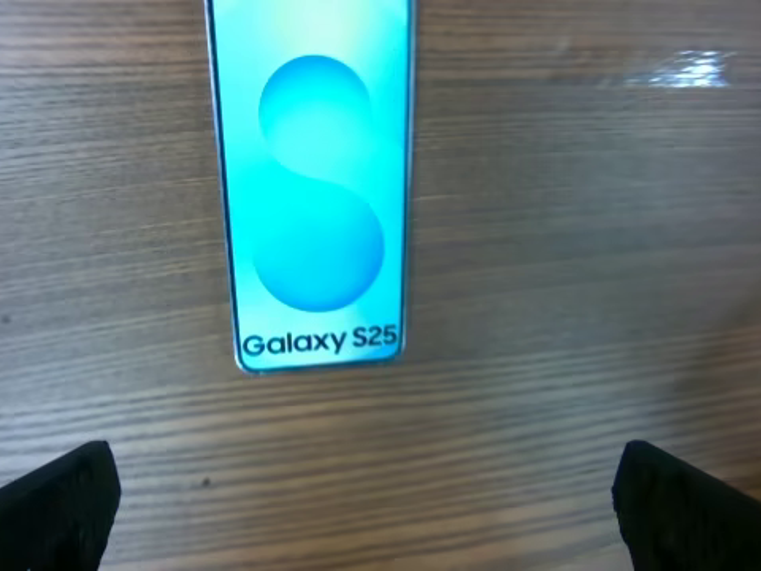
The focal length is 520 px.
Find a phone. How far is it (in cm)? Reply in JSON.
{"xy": [311, 56], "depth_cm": 17.3}
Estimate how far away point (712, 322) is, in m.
0.27
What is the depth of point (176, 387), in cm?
20.9
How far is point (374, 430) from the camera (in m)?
0.24
